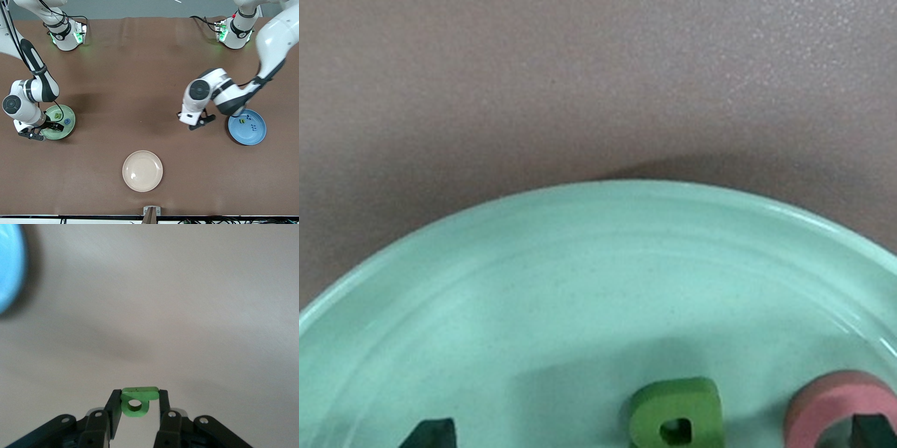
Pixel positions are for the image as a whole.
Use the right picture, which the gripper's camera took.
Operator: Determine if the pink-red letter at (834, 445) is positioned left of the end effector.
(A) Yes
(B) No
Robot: B
